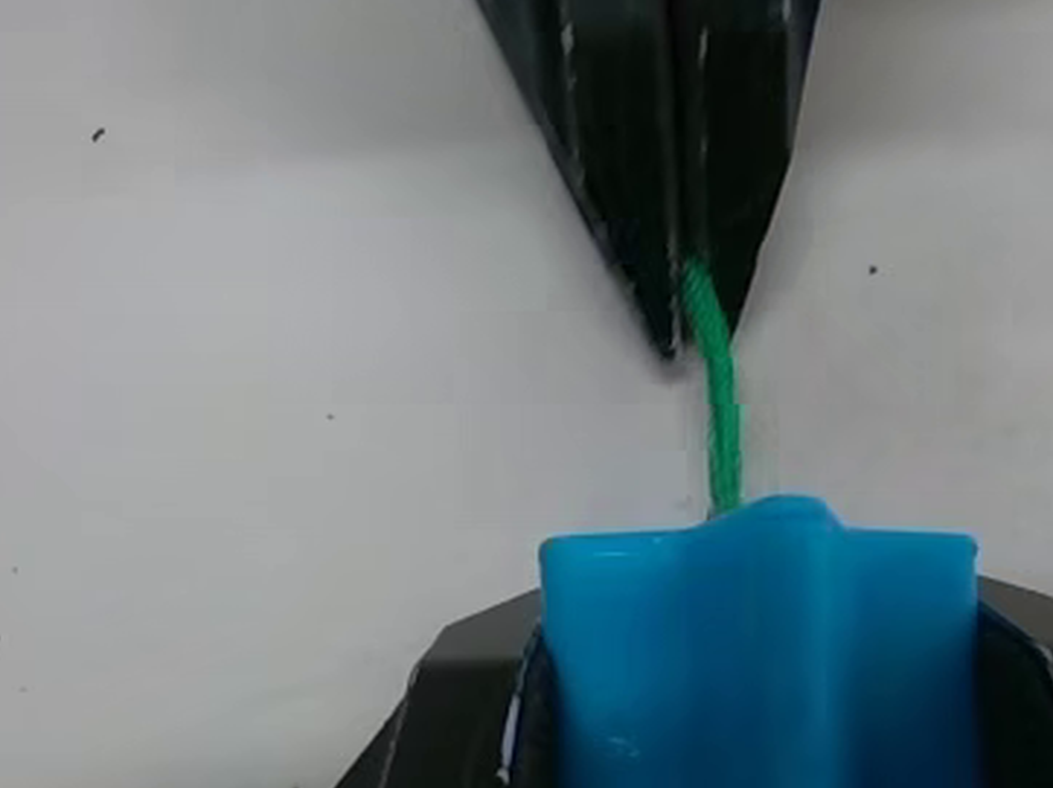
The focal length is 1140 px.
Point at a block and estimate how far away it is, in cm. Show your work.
Position in the image: (766, 734)
Edges: (564, 737), (976, 718)
Apparent size = √((976 - 564)² + (737 - 718)²) = 412 px
True size ≈ 2.9 cm
Distance from the camera = focal length × true size / apparent size = 1140 × 2.9 / 412 = 8.0 cm
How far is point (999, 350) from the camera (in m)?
0.111
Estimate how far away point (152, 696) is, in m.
0.101
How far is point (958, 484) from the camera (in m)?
0.107
